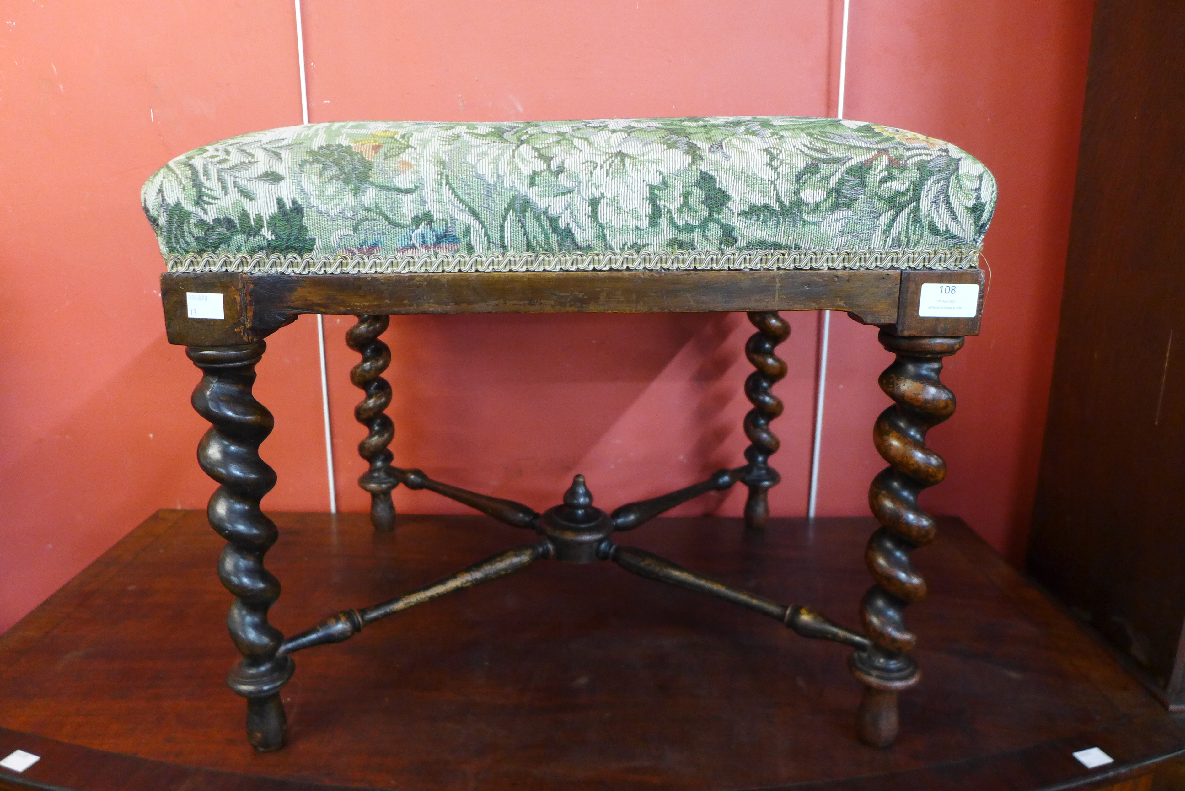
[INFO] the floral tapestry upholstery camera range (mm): 589
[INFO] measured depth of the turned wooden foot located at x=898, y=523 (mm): 640
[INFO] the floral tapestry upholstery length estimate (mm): 561
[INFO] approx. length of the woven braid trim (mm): 542
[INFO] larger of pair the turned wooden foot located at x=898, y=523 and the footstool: footstool
